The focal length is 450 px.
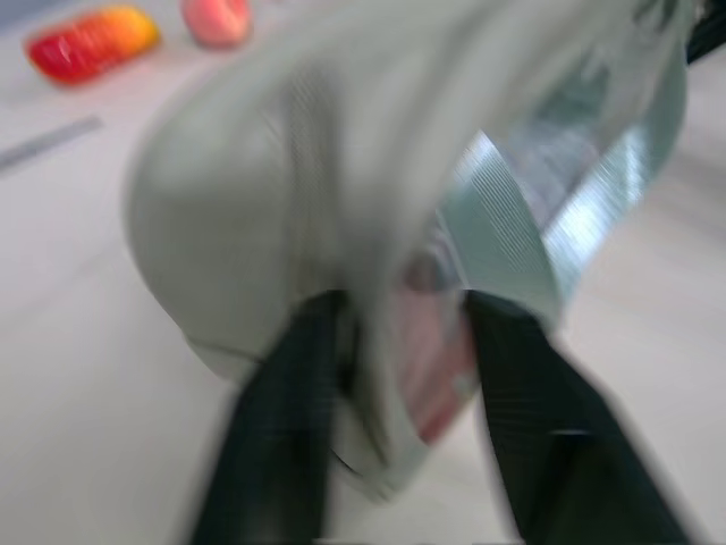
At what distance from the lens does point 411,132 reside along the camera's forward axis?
0.088m

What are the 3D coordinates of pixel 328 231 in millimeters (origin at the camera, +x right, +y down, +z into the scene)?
(-7, -9, 92)

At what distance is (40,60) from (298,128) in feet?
1.302

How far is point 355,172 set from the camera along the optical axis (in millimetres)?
86

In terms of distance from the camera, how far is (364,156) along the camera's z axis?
0.087 metres

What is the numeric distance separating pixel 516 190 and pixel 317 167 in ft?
0.176

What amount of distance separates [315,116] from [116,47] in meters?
0.398

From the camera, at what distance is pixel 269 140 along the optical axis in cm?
9.4

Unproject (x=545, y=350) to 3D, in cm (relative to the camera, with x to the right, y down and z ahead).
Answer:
(3.2, 1.3, 7.7)

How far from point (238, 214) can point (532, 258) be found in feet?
0.258

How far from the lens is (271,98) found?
9.7 centimetres

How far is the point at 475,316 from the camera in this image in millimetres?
98

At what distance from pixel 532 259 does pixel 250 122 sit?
81 mm

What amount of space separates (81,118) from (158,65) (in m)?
0.087

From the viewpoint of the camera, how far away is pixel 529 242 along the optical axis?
0.392 ft

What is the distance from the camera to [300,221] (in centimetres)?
9.4

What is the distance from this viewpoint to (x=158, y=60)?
41.0 cm

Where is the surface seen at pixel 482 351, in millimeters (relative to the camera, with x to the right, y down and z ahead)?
(22, 14, 83)
